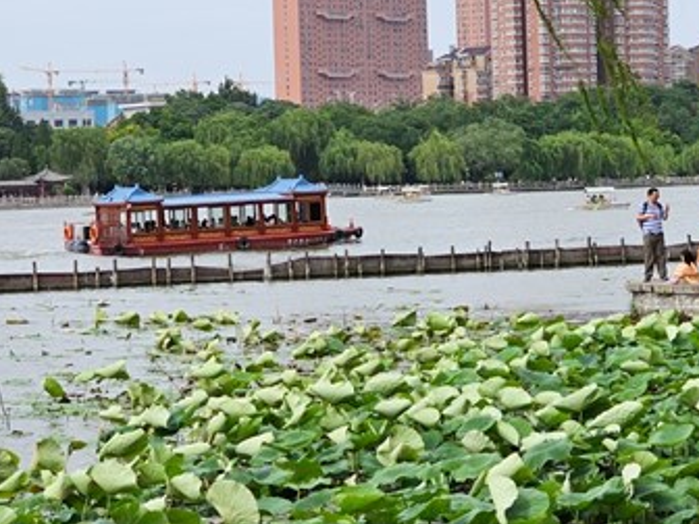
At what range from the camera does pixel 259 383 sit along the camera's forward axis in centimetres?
1180

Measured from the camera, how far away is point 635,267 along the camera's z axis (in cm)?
3200

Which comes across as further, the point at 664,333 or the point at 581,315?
the point at 581,315

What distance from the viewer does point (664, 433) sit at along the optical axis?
6.95m

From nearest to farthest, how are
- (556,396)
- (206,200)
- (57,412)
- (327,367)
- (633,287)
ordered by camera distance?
(556,396) < (327,367) < (57,412) < (633,287) < (206,200)

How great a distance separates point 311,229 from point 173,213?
6.51 meters

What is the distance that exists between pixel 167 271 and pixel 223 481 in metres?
26.0

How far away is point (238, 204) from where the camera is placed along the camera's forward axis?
43367 mm

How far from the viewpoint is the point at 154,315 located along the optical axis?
66.3ft

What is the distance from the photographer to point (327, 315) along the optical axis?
76.7 ft

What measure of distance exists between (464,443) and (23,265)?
39728mm

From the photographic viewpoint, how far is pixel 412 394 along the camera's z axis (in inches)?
349

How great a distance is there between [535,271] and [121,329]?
1188cm

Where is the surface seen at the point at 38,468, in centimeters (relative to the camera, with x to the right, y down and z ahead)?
(-139, 93, 780)

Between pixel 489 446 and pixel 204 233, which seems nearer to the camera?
pixel 489 446

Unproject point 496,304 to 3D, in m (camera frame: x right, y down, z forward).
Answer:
(1.98, 0.58, 23.67)

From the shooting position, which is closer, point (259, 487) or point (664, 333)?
point (259, 487)

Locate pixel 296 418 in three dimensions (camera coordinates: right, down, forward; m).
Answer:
(-0.25, 0.75, 8.40)

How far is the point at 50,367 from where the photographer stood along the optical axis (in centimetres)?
1786

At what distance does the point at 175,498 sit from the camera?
23.3 feet

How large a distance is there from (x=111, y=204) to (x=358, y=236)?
25.6 ft

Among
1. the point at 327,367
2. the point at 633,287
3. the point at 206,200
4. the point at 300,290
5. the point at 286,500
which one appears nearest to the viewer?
the point at 286,500

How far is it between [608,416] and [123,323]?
1317cm
